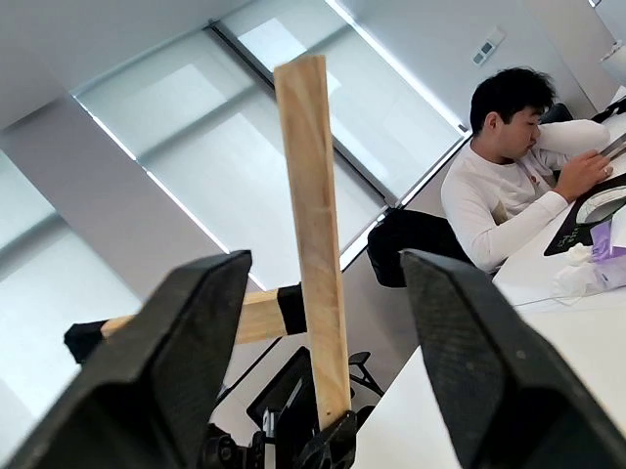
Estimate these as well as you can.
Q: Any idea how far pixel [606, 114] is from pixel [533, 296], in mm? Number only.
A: 982
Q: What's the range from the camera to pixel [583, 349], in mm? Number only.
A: 449
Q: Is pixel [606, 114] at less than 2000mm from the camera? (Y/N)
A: Y
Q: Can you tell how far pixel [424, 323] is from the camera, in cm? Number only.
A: 8.4
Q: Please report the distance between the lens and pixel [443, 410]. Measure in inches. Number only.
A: 3.0
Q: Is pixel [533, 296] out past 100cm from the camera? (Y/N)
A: N
